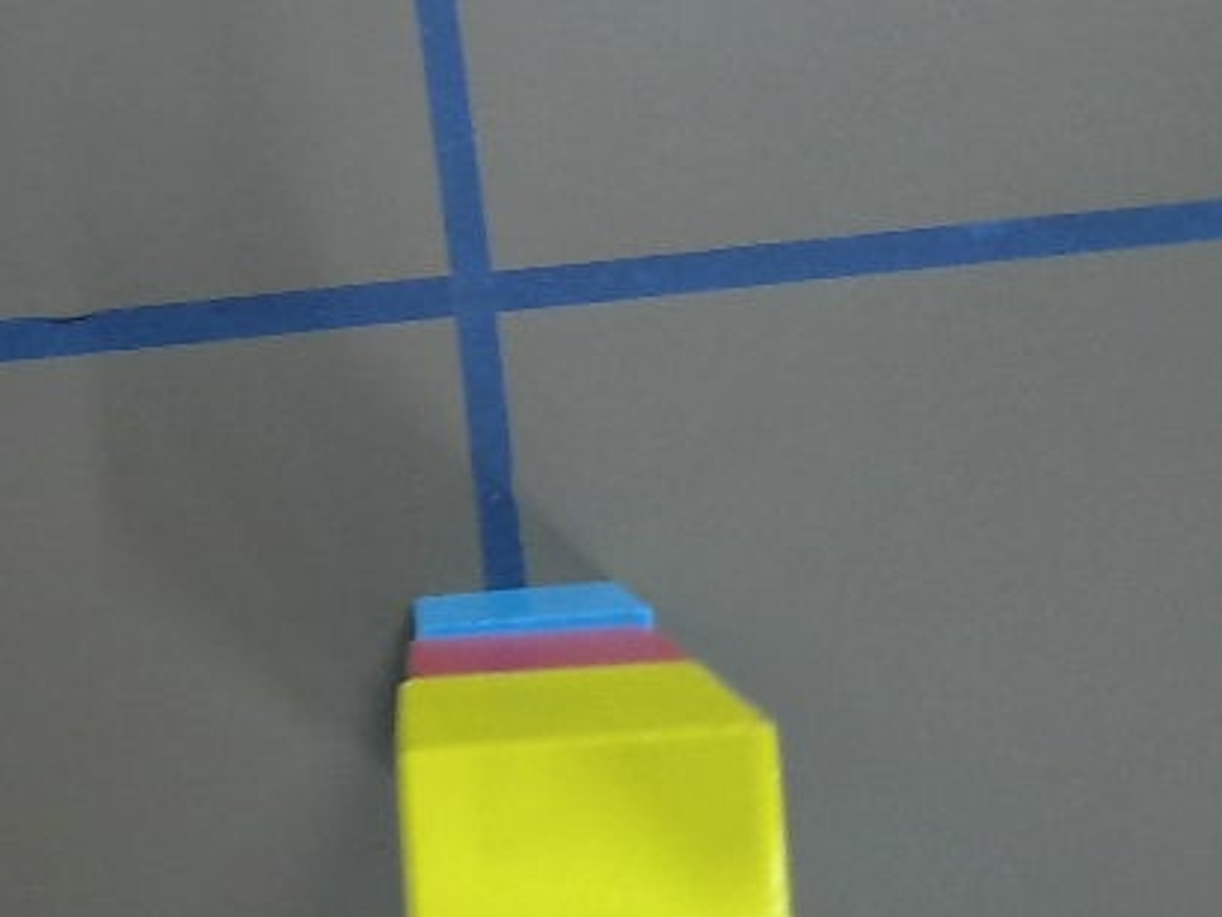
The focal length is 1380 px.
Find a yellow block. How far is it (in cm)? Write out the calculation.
Position in the image: (594, 826)
Edge pixels: (404, 861), (785, 837)
Span in pixels = sqrt((785 - 404)^2 + (861 - 837)^2) = 382 px
True span ≈ 5.4 cm
Distance = focal length * true span / span in pixels = 1380 * 5.4 / 382 = 19.5 cm
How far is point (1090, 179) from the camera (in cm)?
33.8
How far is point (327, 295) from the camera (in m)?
0.328
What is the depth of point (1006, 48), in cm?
33.9
